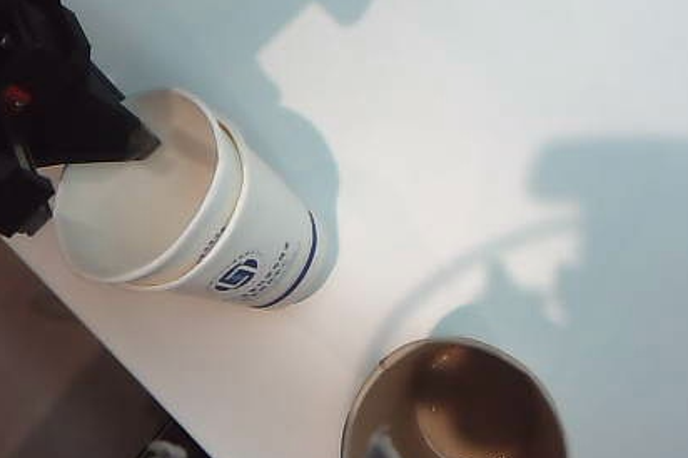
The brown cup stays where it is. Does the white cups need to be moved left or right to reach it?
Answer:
Right.
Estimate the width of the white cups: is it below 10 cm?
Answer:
Yes.
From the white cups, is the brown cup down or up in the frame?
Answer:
Down.
